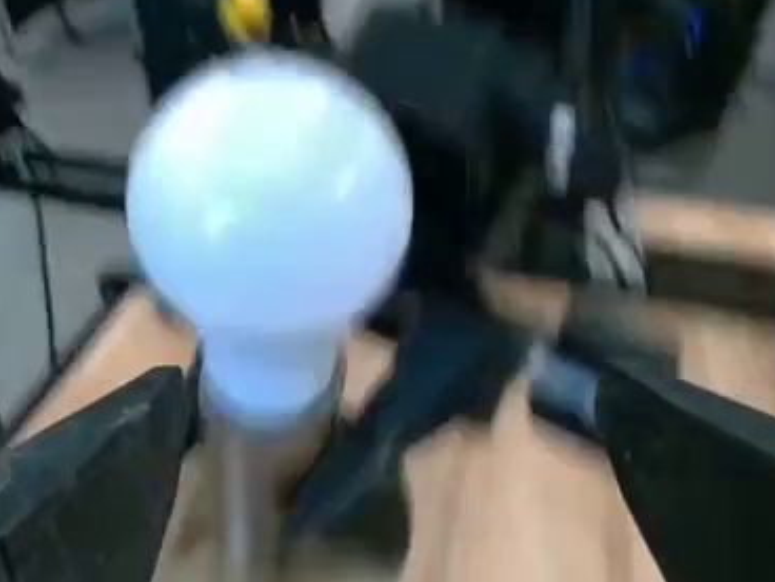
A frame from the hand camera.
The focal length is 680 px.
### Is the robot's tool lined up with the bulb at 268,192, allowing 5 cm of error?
Yep

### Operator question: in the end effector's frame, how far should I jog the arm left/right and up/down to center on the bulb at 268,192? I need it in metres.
left: 0.022; up: 0.027

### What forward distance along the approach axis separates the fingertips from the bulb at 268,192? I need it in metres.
0.035

